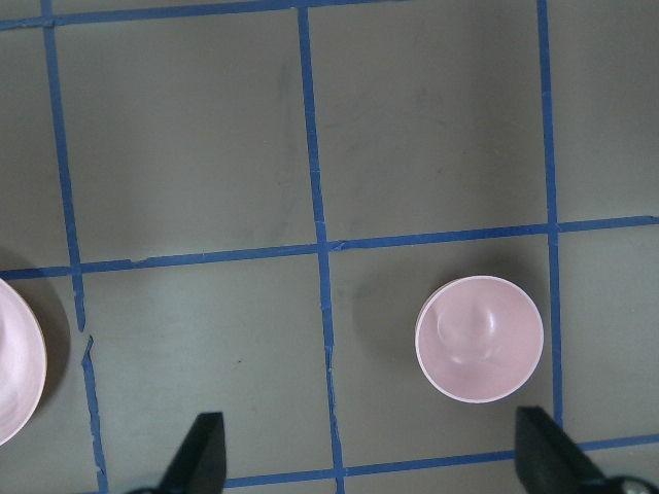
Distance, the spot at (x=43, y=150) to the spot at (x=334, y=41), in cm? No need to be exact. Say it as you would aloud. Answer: Thirty centimetres.
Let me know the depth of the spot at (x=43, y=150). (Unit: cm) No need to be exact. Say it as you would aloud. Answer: Forty-six centimetres.
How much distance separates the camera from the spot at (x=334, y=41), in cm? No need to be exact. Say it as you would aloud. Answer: Forty-six centimetres.
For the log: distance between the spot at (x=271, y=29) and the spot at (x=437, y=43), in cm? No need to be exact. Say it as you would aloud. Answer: Sixteen centimetres.
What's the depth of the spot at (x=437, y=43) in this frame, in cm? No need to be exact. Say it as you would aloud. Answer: Forty-seven centimetres.
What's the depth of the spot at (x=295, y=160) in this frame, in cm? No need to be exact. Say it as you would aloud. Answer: Forty-seven centimetres.
